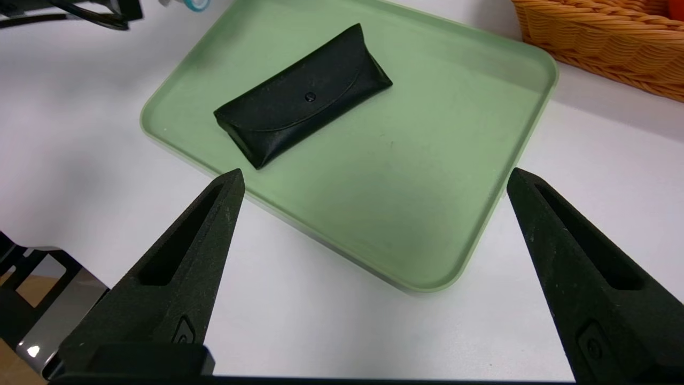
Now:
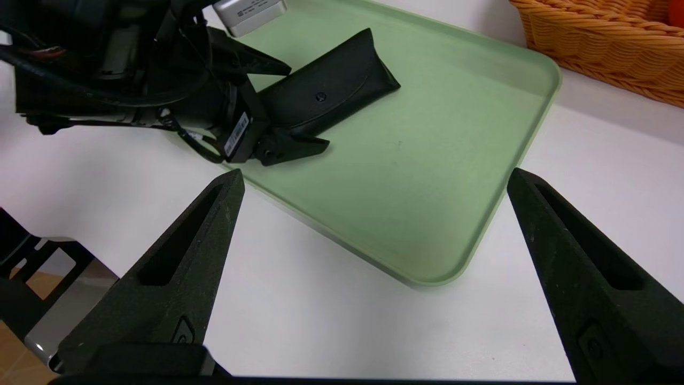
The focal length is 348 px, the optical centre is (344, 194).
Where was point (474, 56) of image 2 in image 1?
[468, 51]
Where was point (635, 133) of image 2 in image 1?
[633, 129]
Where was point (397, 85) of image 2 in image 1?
[389, 83]
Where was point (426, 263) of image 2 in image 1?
[421, 268]
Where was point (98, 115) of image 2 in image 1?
moved
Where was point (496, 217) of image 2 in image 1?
[492, 219]
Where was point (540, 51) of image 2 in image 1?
[536, 44]
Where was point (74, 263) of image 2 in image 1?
[64, 269]
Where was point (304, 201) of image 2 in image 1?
[295, 205]
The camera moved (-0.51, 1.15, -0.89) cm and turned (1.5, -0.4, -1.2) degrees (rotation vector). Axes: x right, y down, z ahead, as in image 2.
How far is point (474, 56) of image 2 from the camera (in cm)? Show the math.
Match in image 1: (468, 51)
Lens distortion: small
With the camera's turn undone = (468, 51) rotated by (-1.5, 0.4, 1.2) degrees = (472, 64)
Shift in y = 64 - 56 = 8 px, too small to triangulate
Depth by eye ≈ 37.8 cm
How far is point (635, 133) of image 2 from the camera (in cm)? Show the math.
Match in image 1: (633, 129)
Lens distortion: small
With the camera's turn undone = (633, 129) rotated by (-1.5, 0.4, 1.2) degrees = (637, 144)
Shift in y = 144 - 133 = 11 px
Pixels from centre = 144 - 194 = -50 px
Depth = (focal length · move down - pixels from centre · move ahead) / shift = (348 · 1.15 - (-50) · (-0.89)) / 11 = (400.2 - 44.5) / 11 = 355.7 / 11 = 32.3 cm
